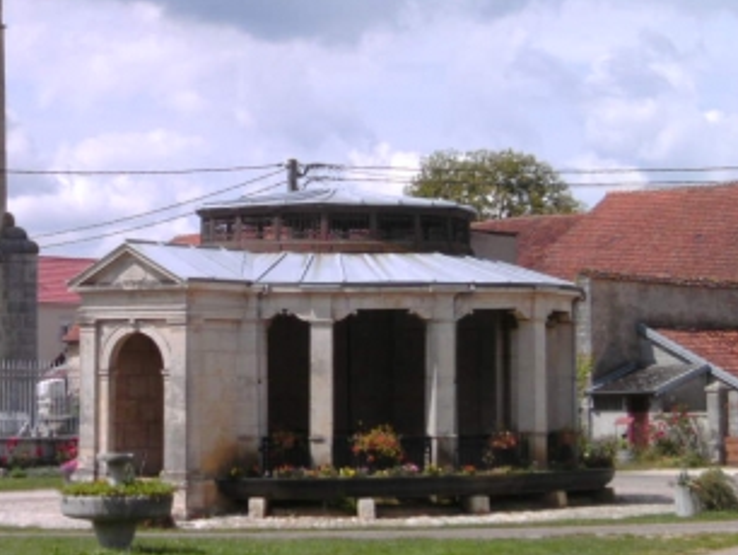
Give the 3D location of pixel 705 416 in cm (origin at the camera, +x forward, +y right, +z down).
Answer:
(4910, 754, 309)

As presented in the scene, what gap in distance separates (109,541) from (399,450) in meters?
8.29

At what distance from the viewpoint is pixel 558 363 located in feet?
107

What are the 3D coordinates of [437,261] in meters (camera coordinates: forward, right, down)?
(31.03, 0.99, -0.23)

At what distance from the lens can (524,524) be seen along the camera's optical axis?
27.6 meters

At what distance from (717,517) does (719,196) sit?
114 feet

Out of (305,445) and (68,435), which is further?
(68,435)

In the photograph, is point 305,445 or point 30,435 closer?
point 305,445

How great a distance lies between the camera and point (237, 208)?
31.5m

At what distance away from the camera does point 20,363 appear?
47.0 m

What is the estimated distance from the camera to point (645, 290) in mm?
52404

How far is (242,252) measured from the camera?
3099cm

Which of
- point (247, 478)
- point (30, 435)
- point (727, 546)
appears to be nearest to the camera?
point (727, 546)

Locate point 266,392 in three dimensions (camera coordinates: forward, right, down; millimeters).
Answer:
(30987, -1485, 1655)

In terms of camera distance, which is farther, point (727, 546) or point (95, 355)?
point (95, 355)

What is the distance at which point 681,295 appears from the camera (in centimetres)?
5337

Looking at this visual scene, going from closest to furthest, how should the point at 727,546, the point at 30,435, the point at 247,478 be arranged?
the point at 727,546 → the point at 247,478 → the point at 30,435

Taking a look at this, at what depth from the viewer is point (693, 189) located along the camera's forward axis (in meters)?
62.6

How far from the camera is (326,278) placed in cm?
2950

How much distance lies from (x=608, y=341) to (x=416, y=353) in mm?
18743

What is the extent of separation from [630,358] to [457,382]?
19.3m

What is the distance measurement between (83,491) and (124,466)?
2.73 feet

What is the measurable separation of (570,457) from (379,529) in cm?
585
